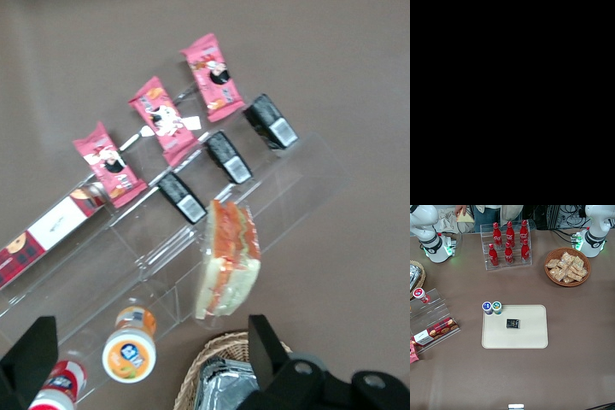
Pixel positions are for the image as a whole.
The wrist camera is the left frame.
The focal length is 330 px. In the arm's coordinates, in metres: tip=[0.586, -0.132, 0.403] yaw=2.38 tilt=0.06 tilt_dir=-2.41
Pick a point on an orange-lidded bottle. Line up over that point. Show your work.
Orange-lidded bottle: pixel (130, 355)
Going straight down, the gripper lands at: (171, 219)
Error right in the image ≈ -0.042 m
Error up in the image ≈ -0.116 m
Image right, in the arm's axes = (cos(yaw), sin(yaw)) = (cos(2.38), sin(2.38)) = (-0.724, 0.690)
Image up, in the arm's axes = (-sin(yaw), cos(yaw)) = (-0.690, -0.724)
Move = error right × image right + error up × image up = -0.042 × (-0.724, 0.690) + (-0.116) × (-0.690, -0.724) = (0.110, 0.055) m
Target = tip + move = (0.586, -0.132) + (0.110, 0.055) = (0.696, -0.077) m
Distance to move = √(0.110² + 0.055²) = 0.123 m
Lined up already (within 0.02 m)? 0.123 ≥ 0.02, so no
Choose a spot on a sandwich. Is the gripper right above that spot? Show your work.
Sandwich: pixel (230, 260)
Going straight down, the gripper lands at: (171, 219)
Error right in the image ≈ 0.061 m
Error up in the image ≈ -0.013 m
Image right, in the arm's axes = (cos(yaw), sin(yaw)) = (cos(2.38), sin(2.38)) = (-0.724, 0.690)
Image up, in the arm's axes = (-sin(yaw), cos(yaw)) = (-0.690, -0.724)
Move = error right × image right + error up × image up = 0.061 × (-0.724, 0.690) + (-0.013) × (-0.690, -0.724) = (-0.035, 0.052) m
Target = tip + move = (0.586, -0.132) + (-0.035, 0.052) = (0.551, -0.080) m
Distance to move = √((-0.035)² + 0.052²) = 0.063 m
Lined up (within 0.02 m)? 0.063 ≥ 0.02, so no
